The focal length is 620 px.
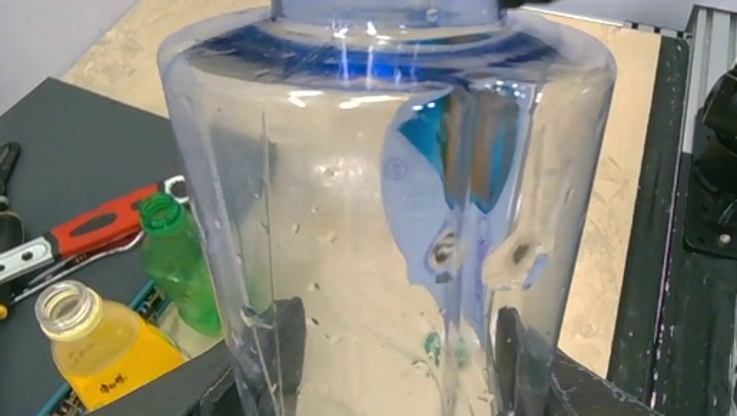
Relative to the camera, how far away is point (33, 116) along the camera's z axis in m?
0.695

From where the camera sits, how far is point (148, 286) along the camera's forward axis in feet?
1.807

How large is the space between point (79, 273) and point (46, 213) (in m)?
0.087

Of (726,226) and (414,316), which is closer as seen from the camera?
(414,316)

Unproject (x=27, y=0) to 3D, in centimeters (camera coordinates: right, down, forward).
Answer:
(-38.5, -23.6, 74.1)

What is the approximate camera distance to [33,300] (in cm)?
55.0

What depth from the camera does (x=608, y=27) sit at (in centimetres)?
78.0

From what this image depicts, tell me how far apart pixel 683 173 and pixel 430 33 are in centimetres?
63.9

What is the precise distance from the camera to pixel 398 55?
64mm

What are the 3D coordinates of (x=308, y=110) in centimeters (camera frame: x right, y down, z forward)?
(-0.6, -0.9, 6.1)

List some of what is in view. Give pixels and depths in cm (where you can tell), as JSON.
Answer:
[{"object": "uncapped orange-yellow bottle", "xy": [100, 348], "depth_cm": 35.8}, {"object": "wrench", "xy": [29, 269], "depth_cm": 54.5}, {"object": "green bottle", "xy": [175, 266], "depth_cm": 48.0}, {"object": "larger clear bottle", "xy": [387, 226]}]

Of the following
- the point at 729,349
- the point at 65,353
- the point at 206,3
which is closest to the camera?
the point at 65,353

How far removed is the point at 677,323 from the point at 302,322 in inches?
20.94

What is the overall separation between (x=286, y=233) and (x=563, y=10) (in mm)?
876

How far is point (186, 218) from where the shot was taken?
18.47 inches

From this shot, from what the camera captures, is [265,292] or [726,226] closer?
[265,292]

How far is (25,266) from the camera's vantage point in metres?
0.543

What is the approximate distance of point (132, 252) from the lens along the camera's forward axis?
1.872 feet
